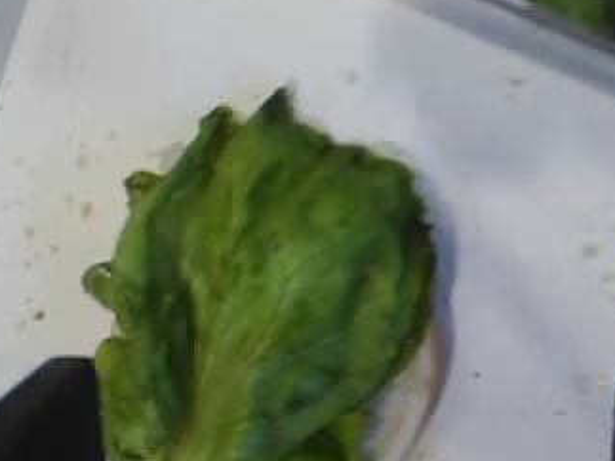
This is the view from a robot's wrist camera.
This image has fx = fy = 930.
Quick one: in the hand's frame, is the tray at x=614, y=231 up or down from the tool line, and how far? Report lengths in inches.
1.1 inches down.
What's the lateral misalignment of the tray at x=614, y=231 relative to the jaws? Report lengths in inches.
2.6 inches right.
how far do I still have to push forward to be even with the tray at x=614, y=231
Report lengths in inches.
Approximately 4.7 inches.
